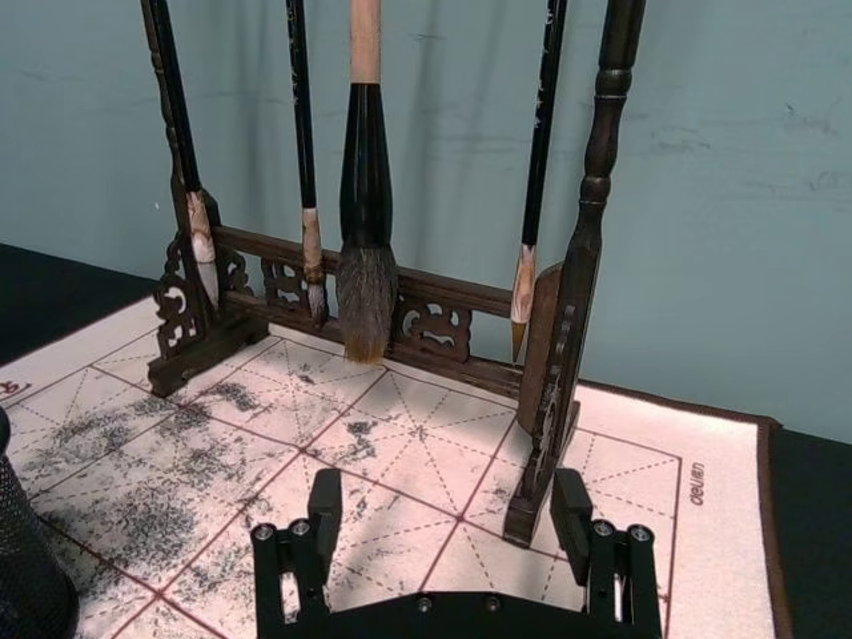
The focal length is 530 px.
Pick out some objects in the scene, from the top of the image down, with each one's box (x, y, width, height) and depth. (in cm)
1. dark wooden brush stand: [144, 0, 500, 547], 42.3 cm
2. calligraphy brush: [510, 0, 58, 362], 18.8 cm
3. calligraphy brush: [335, 0, 63, 363], 26.2 cm
4. calligraphy brush: [286, 0, 41, 325], 29.5 cm
5. calligraphy brush: [144, 0, 74, 309], 32.2 cm
6. white calligraphy practice mat: [0, 301, 787, 338], 27.0 cm

